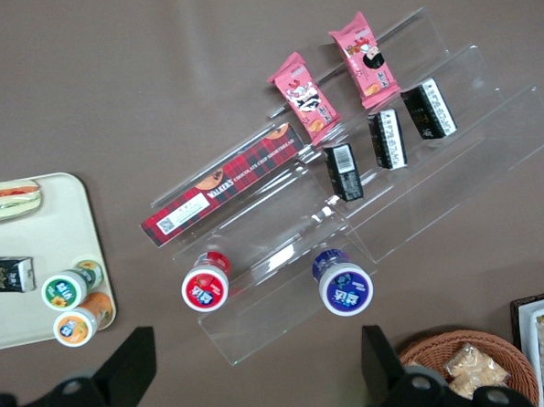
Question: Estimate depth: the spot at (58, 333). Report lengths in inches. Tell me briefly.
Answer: Close to 20.1 inches.

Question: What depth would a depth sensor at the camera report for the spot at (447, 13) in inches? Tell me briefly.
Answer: About 21.7 inches.

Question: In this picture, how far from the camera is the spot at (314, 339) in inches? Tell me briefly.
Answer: Close to 24.3 inches.

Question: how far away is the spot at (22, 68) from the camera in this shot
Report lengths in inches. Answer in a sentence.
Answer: The camera is 21.4 inches from the spot at (22, 68).

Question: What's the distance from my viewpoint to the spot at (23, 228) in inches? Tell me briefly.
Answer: Roughly 22.5 inches from the viewpoint.

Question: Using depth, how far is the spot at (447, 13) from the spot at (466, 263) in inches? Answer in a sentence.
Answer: That's roughly 16.6 inches.

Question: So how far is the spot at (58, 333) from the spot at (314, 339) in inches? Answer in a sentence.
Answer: It's about 15.8 inches.

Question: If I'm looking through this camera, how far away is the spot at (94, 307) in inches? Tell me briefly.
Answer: 21.3 inches from the camera.

